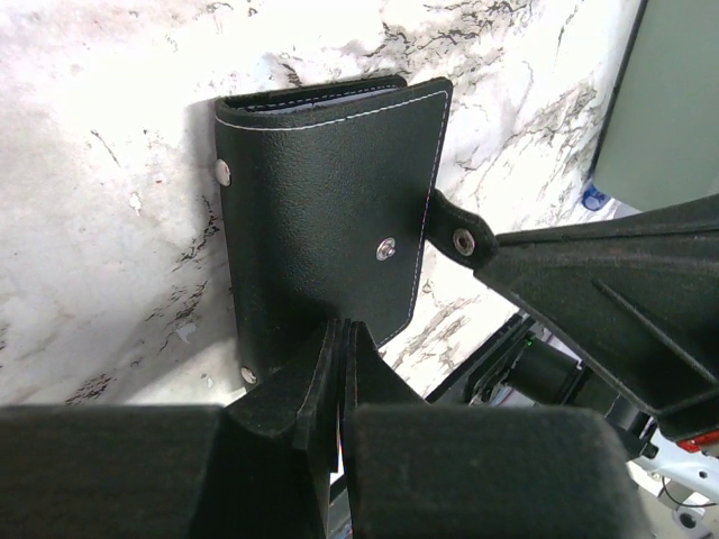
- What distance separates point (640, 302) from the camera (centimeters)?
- 13.9 centimeters or so.
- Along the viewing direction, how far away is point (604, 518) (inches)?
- 1.2 inches or so.
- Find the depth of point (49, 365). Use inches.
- The depth is 4.1 inches.
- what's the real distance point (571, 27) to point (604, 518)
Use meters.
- Looks like 0.273 meters.
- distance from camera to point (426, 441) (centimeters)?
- Looks like 3.2 centimeters.
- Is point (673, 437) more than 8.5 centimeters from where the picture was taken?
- Yes
